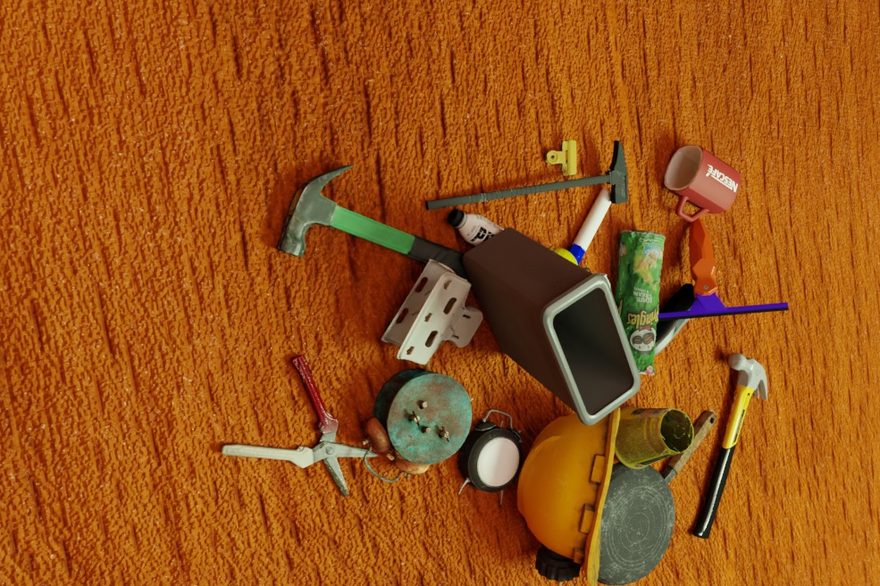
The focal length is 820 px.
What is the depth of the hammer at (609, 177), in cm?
117.5
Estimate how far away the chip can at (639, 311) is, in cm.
127.8
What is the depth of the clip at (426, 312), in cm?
107.4
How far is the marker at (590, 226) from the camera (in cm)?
125.2
